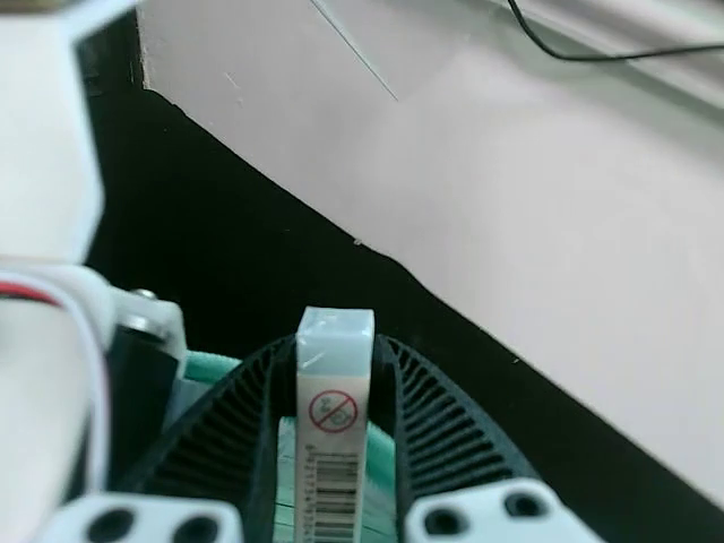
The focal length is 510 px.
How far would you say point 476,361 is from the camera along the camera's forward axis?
1.347 feet

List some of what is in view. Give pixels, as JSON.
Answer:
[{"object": "small white block", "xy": [334, 385]}]

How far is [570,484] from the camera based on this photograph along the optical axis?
1.211 ft

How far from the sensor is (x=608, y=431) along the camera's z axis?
1.275 ft

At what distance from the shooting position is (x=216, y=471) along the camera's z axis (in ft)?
0.290
